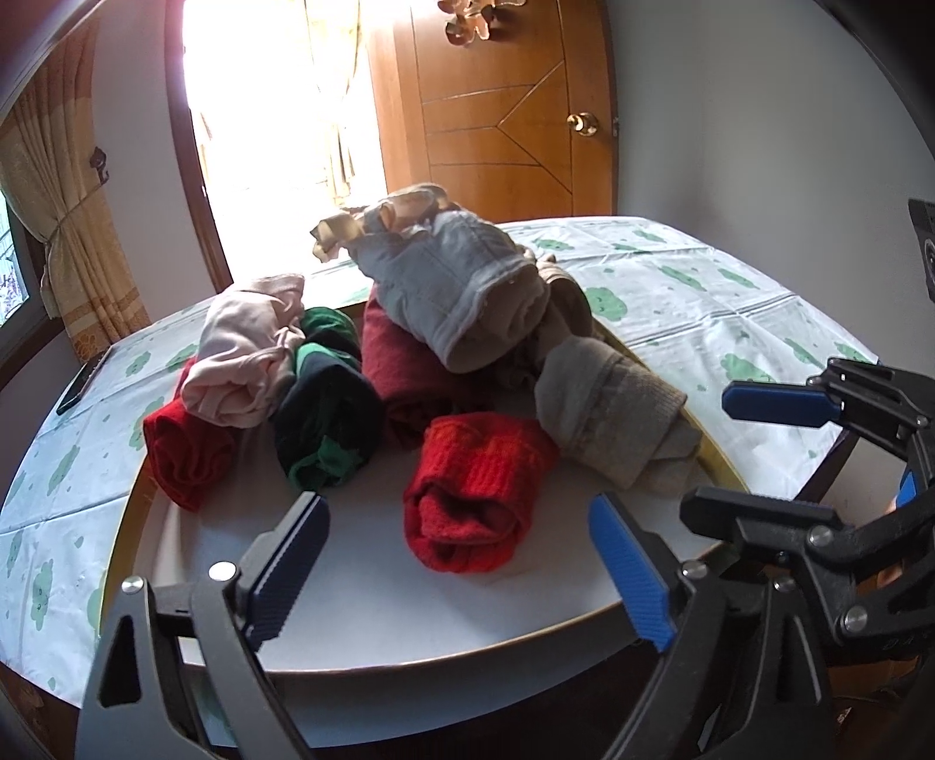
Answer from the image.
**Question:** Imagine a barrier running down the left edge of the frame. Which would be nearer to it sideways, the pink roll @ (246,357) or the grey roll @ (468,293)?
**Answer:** the pink roll

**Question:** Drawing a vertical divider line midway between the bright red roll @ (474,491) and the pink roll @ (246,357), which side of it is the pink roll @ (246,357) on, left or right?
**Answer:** left

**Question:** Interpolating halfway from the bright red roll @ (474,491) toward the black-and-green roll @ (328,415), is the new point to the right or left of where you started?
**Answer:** left

